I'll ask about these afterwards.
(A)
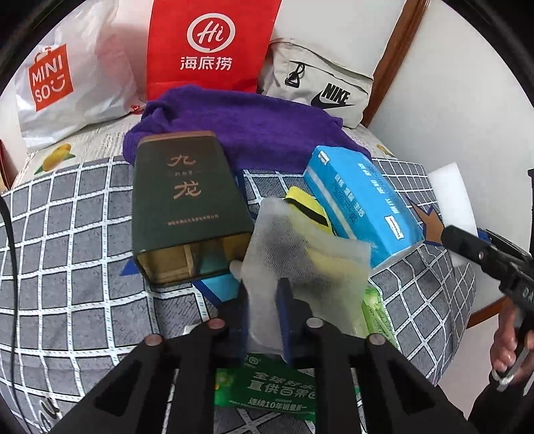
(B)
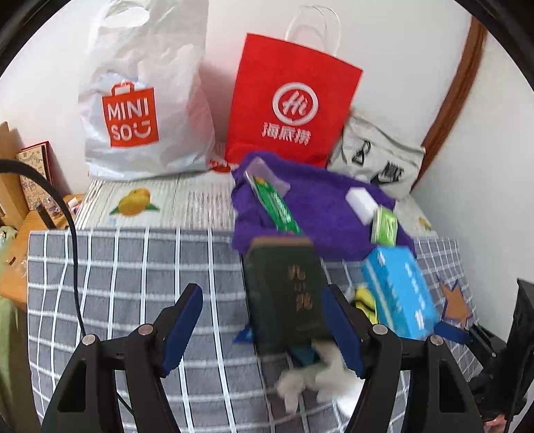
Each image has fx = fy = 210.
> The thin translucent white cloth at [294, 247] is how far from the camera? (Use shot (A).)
133mm
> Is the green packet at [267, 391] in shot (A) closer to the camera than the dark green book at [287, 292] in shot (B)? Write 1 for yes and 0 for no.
1
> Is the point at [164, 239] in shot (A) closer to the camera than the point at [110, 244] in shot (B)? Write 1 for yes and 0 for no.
1
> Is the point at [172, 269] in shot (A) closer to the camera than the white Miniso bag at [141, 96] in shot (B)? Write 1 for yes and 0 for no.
1
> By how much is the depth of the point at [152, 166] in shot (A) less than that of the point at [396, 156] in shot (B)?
339mm
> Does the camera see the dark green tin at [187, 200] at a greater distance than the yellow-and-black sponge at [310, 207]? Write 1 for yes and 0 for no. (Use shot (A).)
0
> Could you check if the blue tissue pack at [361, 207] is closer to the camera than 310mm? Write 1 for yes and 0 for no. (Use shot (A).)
1
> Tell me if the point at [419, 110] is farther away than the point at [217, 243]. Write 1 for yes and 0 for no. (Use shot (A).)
1
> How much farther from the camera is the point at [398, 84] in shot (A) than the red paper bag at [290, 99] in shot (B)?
128mm
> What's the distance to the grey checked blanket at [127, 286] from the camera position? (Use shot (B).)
204mm
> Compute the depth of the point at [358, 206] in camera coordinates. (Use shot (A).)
187mm
